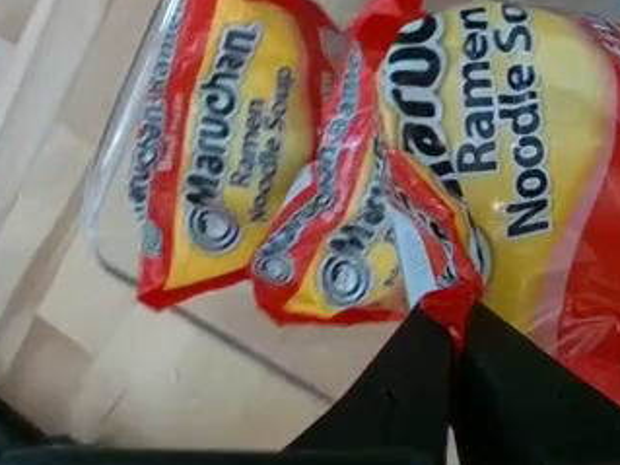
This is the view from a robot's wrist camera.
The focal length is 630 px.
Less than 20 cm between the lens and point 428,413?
yes

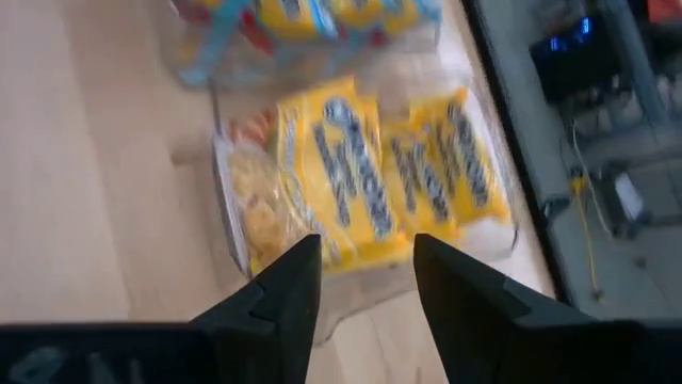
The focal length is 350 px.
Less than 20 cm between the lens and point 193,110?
no

